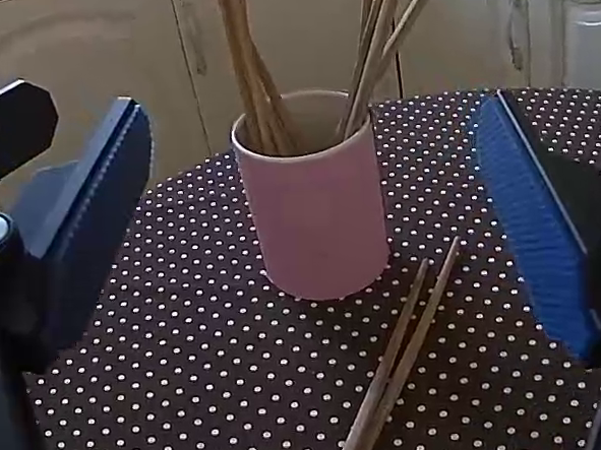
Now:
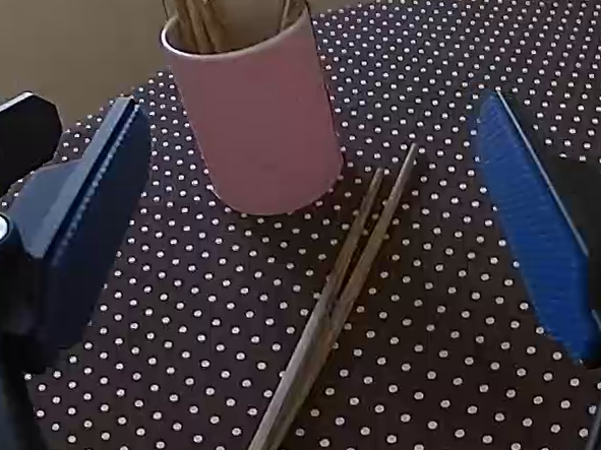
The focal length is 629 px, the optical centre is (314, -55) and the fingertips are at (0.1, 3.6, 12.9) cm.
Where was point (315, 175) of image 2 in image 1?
[365, 263]
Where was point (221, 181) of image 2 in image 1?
[275, 267]
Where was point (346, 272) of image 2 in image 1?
[398, 353]
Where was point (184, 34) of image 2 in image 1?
[251, 134]
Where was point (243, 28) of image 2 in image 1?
[307, 132]
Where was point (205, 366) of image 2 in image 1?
[267, 437]
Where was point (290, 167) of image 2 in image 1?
[342, 255]
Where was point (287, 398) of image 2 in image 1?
out of view
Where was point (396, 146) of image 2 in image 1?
[439, 238]
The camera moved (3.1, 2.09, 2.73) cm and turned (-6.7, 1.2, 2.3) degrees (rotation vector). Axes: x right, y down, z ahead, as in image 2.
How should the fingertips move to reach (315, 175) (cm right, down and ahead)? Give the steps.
Match in image 1: (365, 263)
Lens distortion: too large to triangulate
Estimated depth ~ 33.6 cm
Right of the camera ~ 0.1 cm
Down from the camera ~ 12.9 cm
Offset = (right, down, depth) - fingertips = (0.1, 12.9, 33.6) - (0.1, 3.6, 12.9) = (0.0, 9.3, 20.7) cm
Between the fingers? no
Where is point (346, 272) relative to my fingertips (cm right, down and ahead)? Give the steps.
Match in image 1: (398, 353)
Lens distortion: too large to triangulate
Estimated depth ~ 28.3 cm
Right of the camera ~ 1.6 cm
Down from the camera ~ 16.4 cm
Offset = (right, down, depth) - fingertips = (1.6, 16.4, 28.3) - (0.1, 3.6, 12.9) = (1.5, 12.8, 15.4) cm
Between the fingers? no
